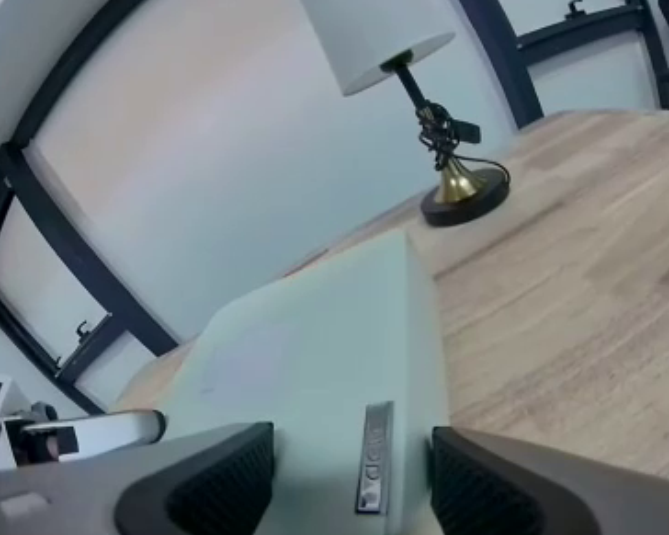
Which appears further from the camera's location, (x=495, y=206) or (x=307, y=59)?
(x=307, y=59)

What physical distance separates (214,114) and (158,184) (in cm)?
30.5

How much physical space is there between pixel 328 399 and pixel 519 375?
125 millimetres

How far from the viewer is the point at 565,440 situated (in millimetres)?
98

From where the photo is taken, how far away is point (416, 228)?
0.40m

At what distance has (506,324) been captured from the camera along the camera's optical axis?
0.18 meters

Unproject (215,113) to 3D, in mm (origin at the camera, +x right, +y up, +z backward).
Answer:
(-376, 490, -804)

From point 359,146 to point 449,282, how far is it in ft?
2.36

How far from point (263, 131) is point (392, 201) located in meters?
0.47

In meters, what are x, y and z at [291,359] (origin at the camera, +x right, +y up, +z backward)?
(-0.021, -0.044, -0.128)

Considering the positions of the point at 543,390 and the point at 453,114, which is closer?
the point at 543,390

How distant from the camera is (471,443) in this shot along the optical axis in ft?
0.22

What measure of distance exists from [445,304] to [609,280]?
0.14m

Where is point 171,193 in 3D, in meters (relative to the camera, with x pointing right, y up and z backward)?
(-0.563, 0.261, -0.897)

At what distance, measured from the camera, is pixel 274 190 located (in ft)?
2.97

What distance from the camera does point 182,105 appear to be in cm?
78.9

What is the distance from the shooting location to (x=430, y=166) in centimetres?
88.3

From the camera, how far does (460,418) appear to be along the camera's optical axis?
146 mm

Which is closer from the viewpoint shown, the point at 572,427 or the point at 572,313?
the point at 572,427

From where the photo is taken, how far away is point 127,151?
0.83m

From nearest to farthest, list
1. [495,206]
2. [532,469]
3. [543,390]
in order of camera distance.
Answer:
1. [532,469]
2. [543,390]
3. [495,206]

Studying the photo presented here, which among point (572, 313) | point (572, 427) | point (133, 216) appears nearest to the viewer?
point (572, 427)

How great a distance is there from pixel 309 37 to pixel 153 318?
1.20 metres
